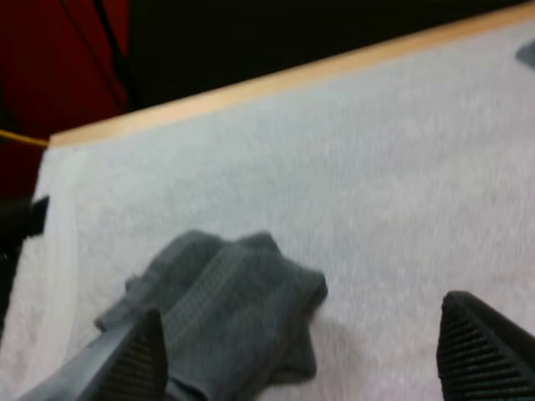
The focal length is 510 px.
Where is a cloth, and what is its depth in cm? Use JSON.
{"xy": [214, 287], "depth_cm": 40.9}
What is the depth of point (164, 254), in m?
0.438
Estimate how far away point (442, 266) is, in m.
0.430
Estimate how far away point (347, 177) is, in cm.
54.1
